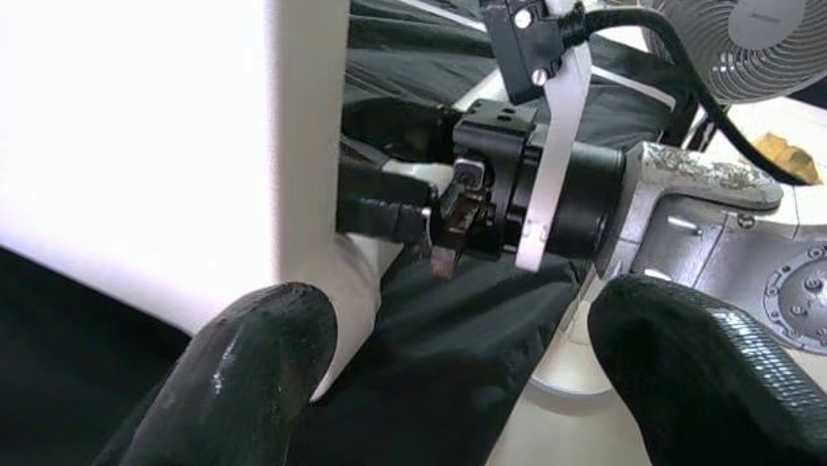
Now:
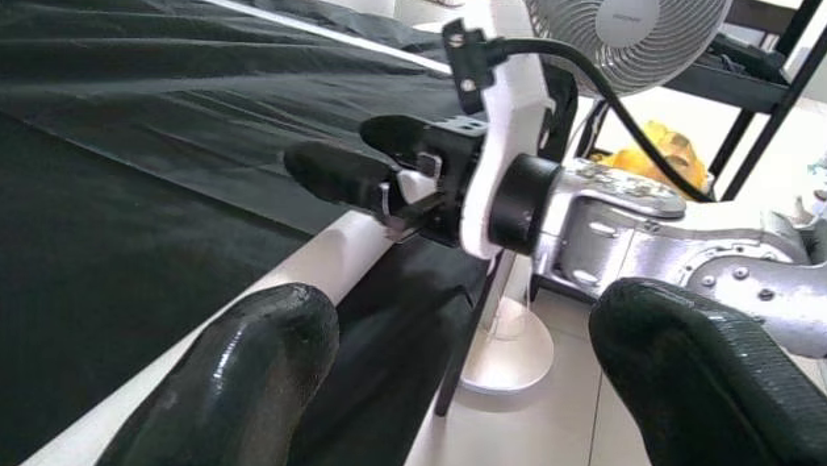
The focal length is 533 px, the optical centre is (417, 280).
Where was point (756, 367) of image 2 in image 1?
on the gripper
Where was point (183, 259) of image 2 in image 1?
hidden
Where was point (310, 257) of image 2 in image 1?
hidden
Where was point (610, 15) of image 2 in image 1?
[747, 14]
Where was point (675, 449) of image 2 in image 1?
on the gripper
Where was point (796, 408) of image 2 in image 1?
on the gripper
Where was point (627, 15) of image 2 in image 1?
[766, 15]
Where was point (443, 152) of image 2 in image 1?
moved
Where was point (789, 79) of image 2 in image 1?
out of view
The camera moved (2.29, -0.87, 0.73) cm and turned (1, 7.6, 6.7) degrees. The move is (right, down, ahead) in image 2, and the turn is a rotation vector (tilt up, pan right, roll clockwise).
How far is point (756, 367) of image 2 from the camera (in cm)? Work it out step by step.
Same point in image 1: it moves with the camera, so can't triangulate
Depth ≈ 6.5 cm
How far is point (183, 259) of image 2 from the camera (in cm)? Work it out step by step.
Same point in image 1: hidden, so can't triangulate
Depth ≈ 29.4 cm
